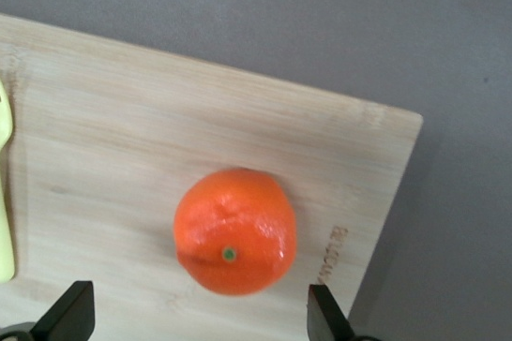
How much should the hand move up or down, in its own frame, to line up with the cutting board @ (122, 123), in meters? The TCP, moving up or down in the gripper's frame to center on the cutting board @ (122, 123), needs to go 0.084 m up.
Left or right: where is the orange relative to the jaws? In the photo, the orange is found to the right of the gripper.
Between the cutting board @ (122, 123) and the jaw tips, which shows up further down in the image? In the image, the jaw tips appear further down.
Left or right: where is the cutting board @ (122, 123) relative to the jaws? In the photo, the cutting board is found to the left of the gripper.
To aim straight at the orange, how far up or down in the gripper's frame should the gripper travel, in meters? Aligning the fingers with the orange, as seen in the wrist camera, takes a vertical move of 0.029 m up.
